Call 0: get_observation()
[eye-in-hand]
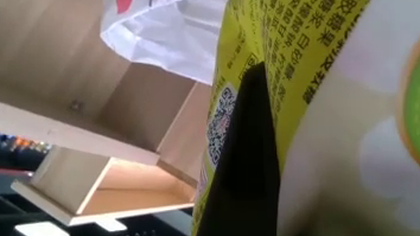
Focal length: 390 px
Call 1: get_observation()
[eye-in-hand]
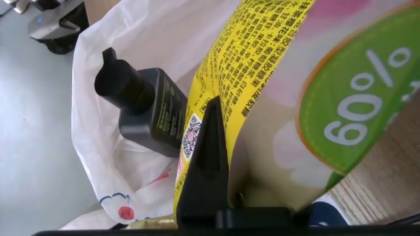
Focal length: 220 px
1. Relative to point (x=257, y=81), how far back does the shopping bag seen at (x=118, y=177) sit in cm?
13.5 cm
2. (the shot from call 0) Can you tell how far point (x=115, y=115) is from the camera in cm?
81.6 cm
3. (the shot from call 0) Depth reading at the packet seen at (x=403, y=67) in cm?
5.4 cm
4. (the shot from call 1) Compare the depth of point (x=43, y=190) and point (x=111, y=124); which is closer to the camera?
point (x=111, y=124)
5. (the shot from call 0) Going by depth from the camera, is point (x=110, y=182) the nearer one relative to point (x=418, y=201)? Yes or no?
no
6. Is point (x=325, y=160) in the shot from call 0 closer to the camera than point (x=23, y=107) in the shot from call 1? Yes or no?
yes
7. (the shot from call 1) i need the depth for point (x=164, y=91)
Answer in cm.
18.6 cm
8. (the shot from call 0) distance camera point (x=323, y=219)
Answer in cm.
7.2 cm
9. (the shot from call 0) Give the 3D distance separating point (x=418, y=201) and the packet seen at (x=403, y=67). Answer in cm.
2.4 cm
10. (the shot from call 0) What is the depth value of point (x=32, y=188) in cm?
82.6 cm
